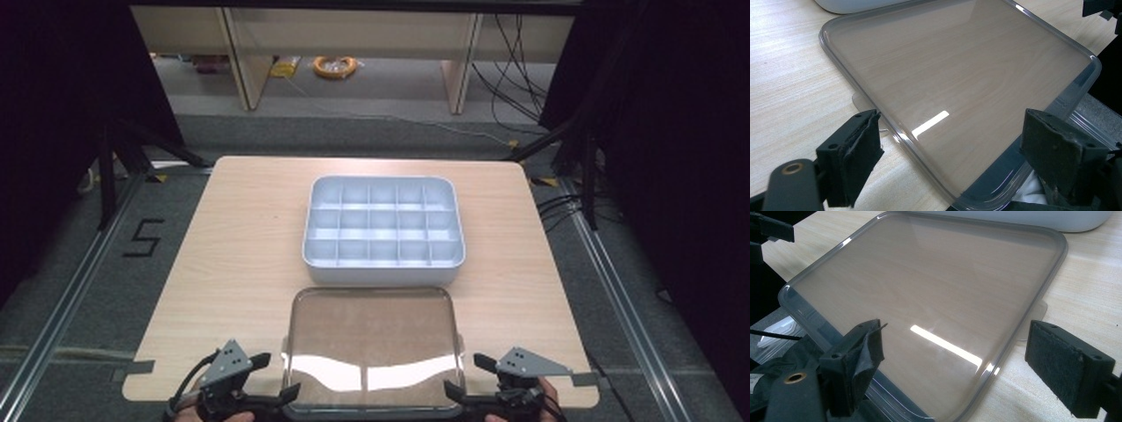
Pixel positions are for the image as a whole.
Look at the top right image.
**Determine whether the lid at [947, 66] or the spot at pixel [949, 188] is closer to the camera.**
the spot at pixel [949, 188]

**Determine whether the spot at pixel [1044, 166] or the spot at pixel [831, 54] is closer to the camera.**
the spot at pixel [1044, 166]

**Determine whether the spot at pixel [810, 48] or the spot at pixel [1073, 107] is closer to the camera.**
the spot at pixel [810, 48]

**Determine whether the spot at pixel [776, 164] or the spot at pixel [851, 26] is closer to the camera.**
the spot at pixel [776, 164]

